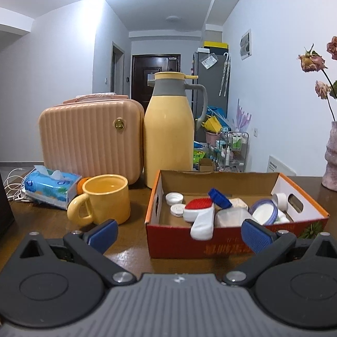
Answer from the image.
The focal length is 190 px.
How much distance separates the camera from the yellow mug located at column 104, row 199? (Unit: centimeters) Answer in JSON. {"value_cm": 34.5}
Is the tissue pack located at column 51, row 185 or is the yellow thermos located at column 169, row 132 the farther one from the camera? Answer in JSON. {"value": "yellow thermos"}
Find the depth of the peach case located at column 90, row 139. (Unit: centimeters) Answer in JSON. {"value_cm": 47.4}
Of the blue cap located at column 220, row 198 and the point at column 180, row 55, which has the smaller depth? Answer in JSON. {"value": "blue cap located at column 220, row 198"}
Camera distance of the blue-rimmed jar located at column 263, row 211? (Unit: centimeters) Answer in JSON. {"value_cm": 34.8}
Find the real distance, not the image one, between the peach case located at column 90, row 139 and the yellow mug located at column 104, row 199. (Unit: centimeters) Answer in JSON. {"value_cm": 20.5}
